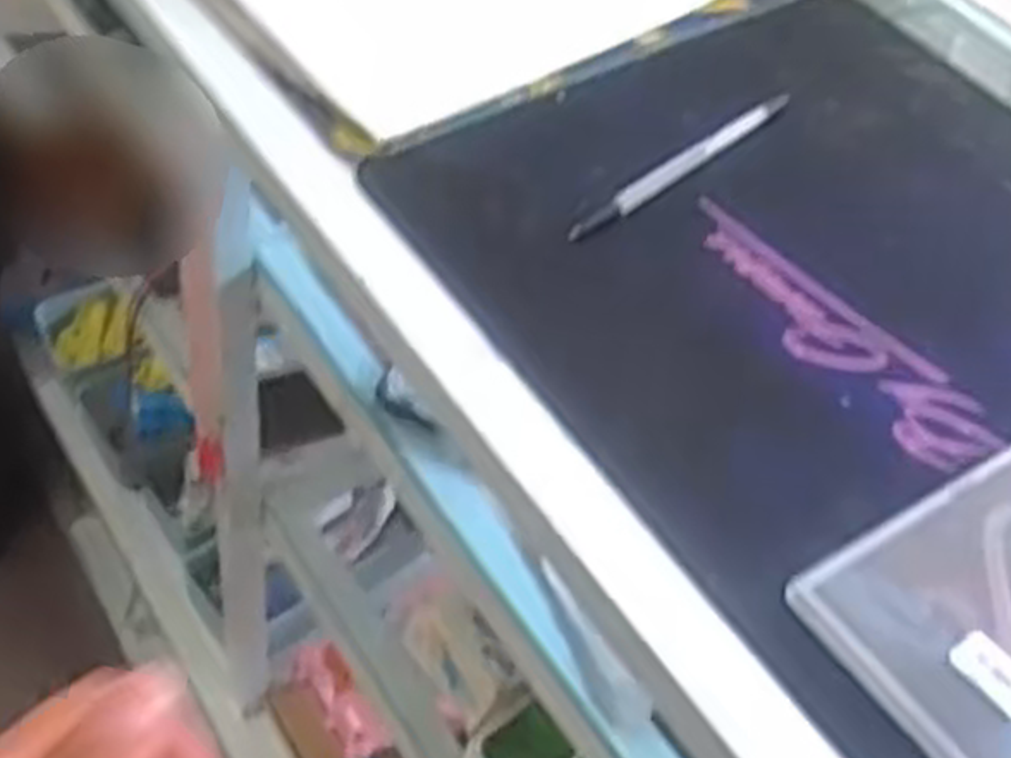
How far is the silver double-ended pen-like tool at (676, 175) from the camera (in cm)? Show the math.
Edges: (568, 239), (787, 95)
True size across the line of sight: about 11.4 cm
Apparent size = sqrt((787 - 568)^2 + (239 - 95)^2) = 262 px
Focal length: about 1350 px
Depth = focal length * true size / apparent size = 1350 * 11.4 / 262 = 58.7 cm
